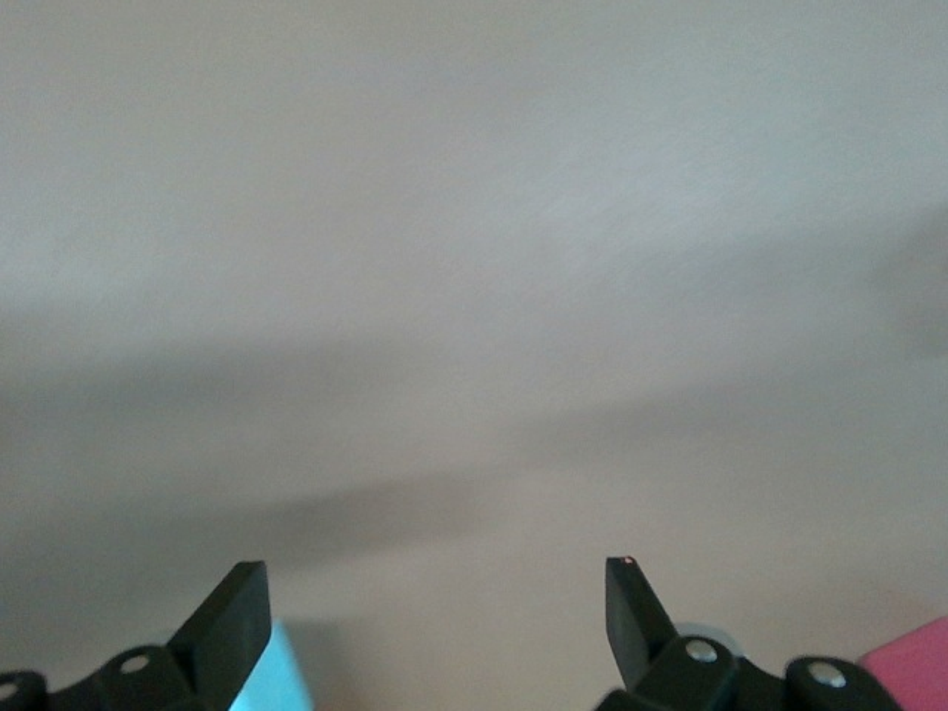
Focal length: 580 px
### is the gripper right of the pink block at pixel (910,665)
No

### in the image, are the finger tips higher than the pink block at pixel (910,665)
Yes

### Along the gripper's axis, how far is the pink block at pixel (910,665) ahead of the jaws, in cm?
Approx. 14.6 centimetres

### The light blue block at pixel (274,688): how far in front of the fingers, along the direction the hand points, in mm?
Approx. 110 millimetres

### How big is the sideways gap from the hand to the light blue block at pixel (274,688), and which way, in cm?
Left by 9.0 centimetres

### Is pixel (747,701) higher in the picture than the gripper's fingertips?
No

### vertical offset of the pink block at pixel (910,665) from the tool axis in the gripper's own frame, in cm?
Down by 13.5 centimetres

